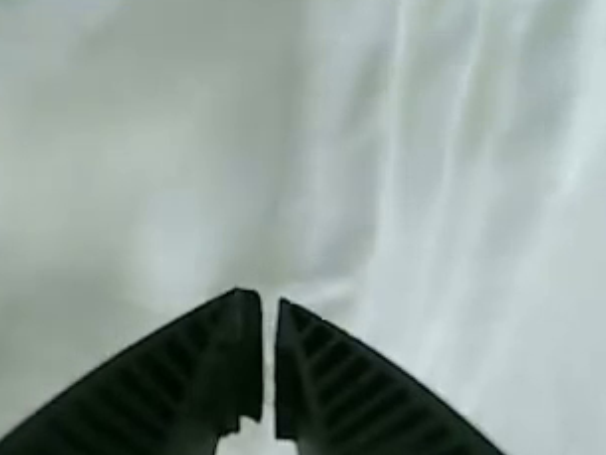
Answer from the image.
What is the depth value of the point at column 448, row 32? 0.177 m.
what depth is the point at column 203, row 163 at 0.179 m.
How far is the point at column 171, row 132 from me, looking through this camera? 0.178 m.
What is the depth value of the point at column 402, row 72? 0.178 m.
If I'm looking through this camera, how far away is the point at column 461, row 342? 0.185 m.
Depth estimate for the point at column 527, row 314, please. 0.184 m.
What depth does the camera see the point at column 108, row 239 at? 0.180 m.
